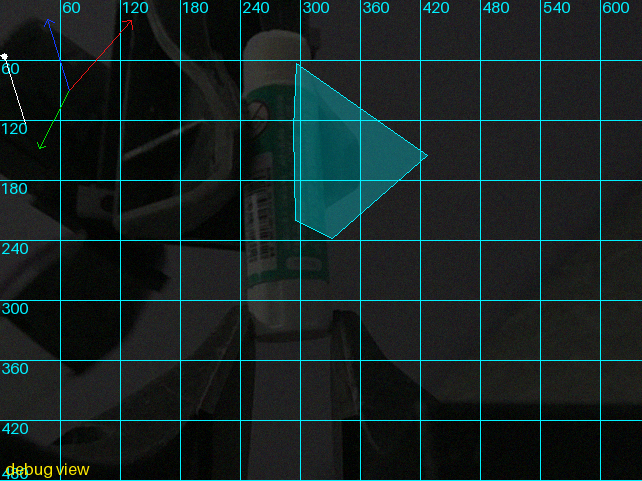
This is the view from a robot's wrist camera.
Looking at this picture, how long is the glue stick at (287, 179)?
About 77 mm
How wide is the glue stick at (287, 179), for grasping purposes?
About 18 mm
